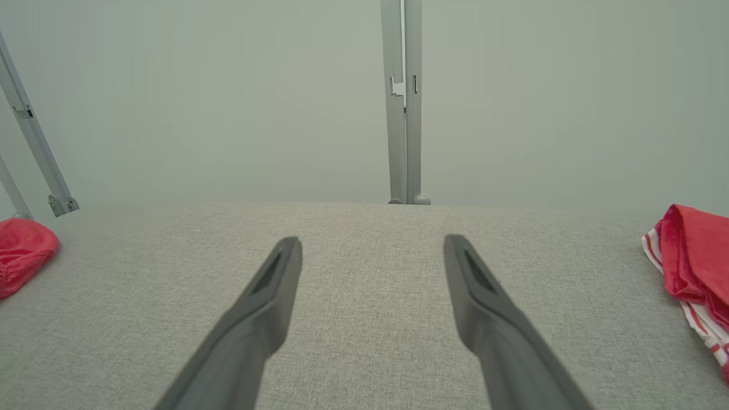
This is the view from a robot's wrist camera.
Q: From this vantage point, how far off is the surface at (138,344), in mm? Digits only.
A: 286
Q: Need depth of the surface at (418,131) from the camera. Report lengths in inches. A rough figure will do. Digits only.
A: 30
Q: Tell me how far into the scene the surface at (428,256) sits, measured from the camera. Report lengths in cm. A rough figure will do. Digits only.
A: 37
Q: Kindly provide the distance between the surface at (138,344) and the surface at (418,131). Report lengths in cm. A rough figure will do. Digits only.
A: 64
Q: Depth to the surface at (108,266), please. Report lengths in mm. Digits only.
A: 397
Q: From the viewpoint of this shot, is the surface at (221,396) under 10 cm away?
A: Yep.
